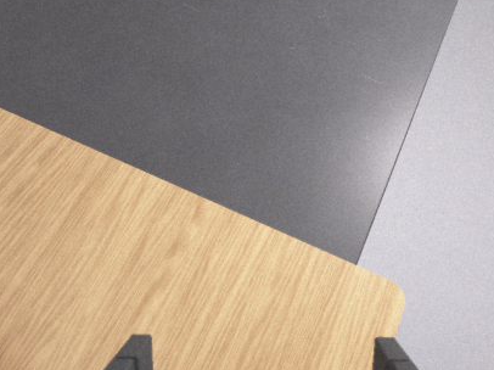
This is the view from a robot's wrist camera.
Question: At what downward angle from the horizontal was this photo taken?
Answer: 67°

